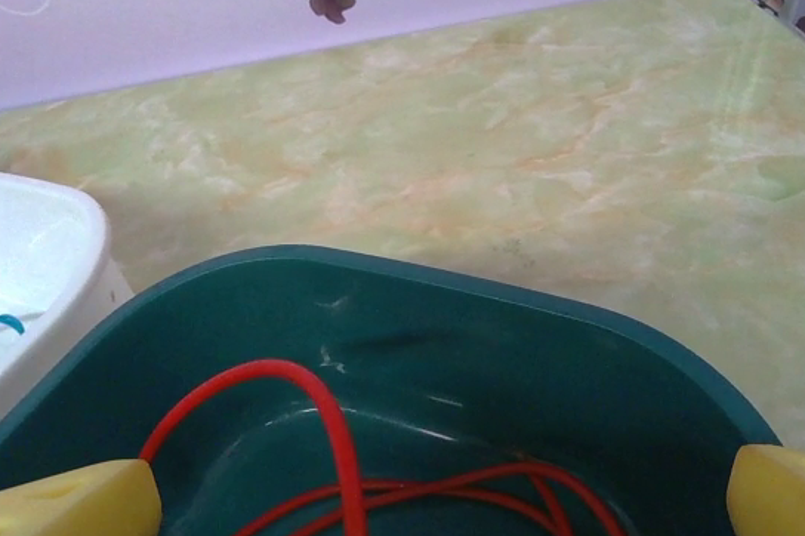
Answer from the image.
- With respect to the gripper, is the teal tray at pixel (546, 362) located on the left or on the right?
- Right.
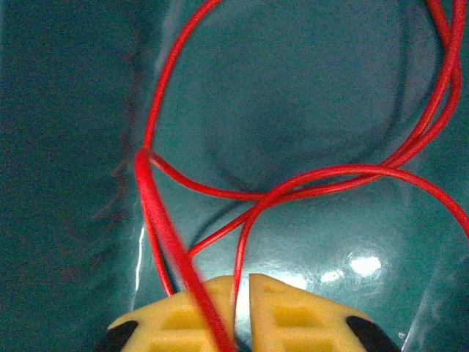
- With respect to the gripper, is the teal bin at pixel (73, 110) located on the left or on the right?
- Left.
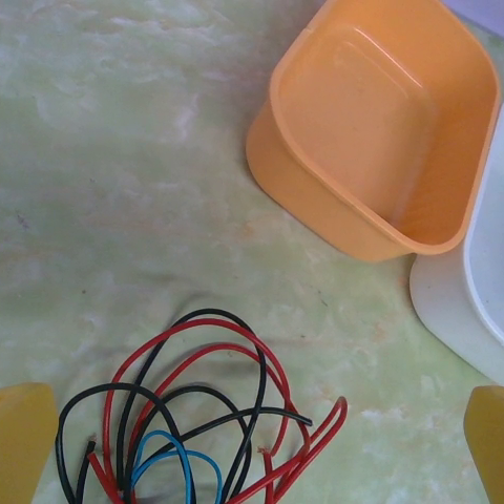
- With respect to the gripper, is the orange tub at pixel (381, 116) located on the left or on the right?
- Right.
